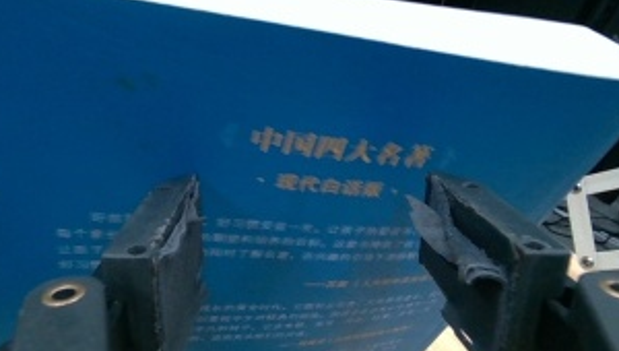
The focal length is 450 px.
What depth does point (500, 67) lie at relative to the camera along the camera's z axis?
0.355 feet

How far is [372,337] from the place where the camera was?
185mm

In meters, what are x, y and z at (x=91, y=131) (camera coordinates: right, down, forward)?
(-0.048, -0.010, 0.095)

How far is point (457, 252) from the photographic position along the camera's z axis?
0.083m

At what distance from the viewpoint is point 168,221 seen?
7.3 centimetres

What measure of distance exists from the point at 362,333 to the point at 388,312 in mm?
15

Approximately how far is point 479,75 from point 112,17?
0.082m

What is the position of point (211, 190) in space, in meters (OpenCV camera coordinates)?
(-0.025, 0.004, 0.113)

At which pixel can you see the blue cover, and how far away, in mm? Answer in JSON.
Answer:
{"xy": [250, 81], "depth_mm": 96}

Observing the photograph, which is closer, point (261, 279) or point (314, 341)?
point (261, 279)

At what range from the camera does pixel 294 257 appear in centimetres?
13.7

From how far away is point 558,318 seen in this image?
68mm

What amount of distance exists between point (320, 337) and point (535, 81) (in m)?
0.116

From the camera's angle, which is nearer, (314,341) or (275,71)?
(275,71)

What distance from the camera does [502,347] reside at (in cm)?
7.3

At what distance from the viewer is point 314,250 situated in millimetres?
137
